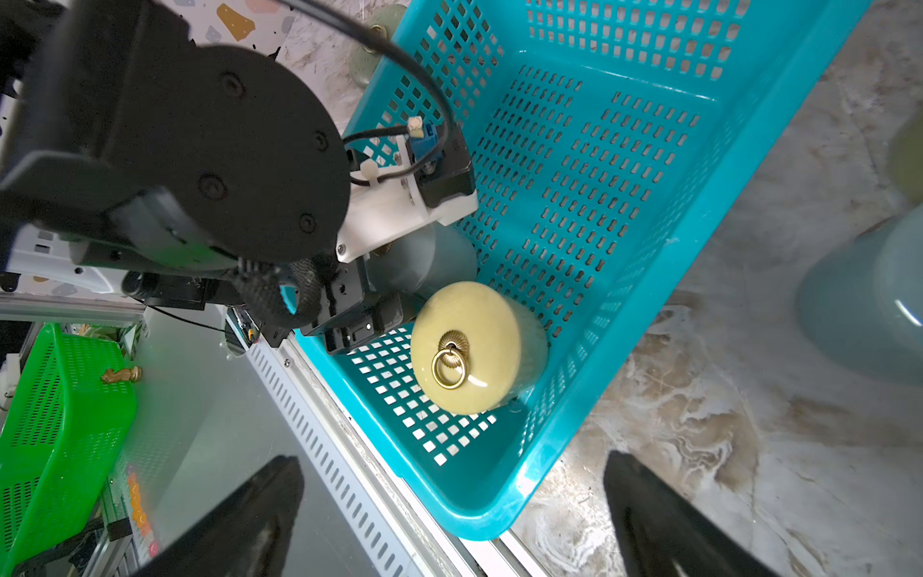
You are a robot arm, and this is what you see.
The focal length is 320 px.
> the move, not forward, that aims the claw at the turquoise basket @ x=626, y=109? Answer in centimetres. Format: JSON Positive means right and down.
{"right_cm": 14.0, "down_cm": -9.1}
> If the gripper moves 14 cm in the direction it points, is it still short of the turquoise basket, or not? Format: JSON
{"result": true}
